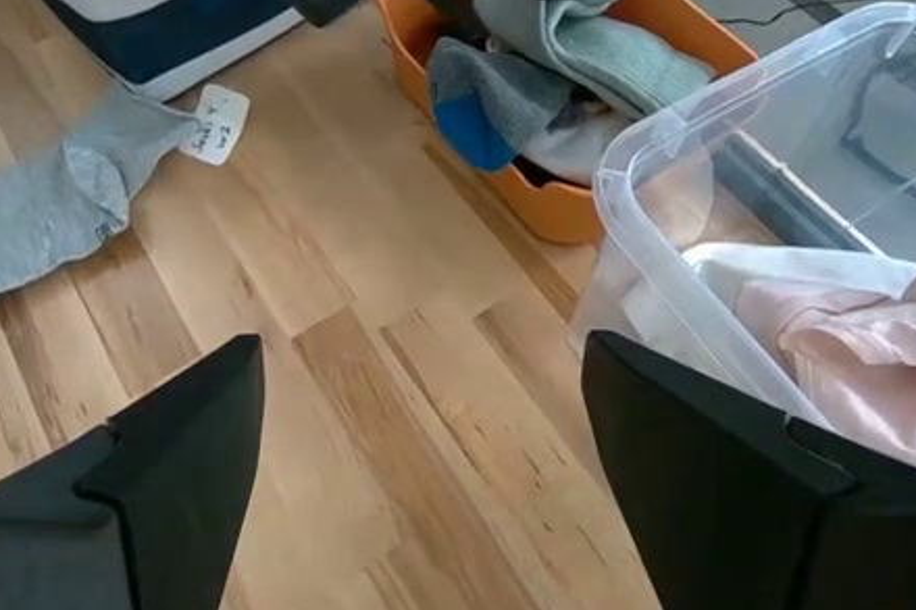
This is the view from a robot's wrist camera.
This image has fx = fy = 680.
are your jaws left of the grey-green cloth at [28, 211]?
A. Yes
B. No
B
would the gripper's fingertips end up short of the grey-green cloth at [28, 211] after going 40 cm forward?
A. Yes
B. No
B
